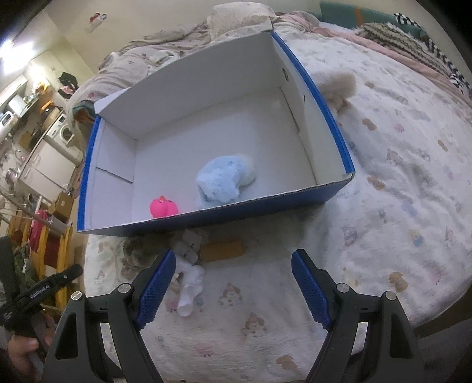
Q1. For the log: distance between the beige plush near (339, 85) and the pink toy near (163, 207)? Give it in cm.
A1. about 33.9 centimeters

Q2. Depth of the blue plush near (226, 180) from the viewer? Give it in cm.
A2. about 18.7 centimeters

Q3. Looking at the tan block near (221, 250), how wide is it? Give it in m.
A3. about 0.023 meters

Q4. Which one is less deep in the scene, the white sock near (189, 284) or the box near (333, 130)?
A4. the box

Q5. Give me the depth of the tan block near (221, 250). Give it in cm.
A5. about 22.2 centimeters

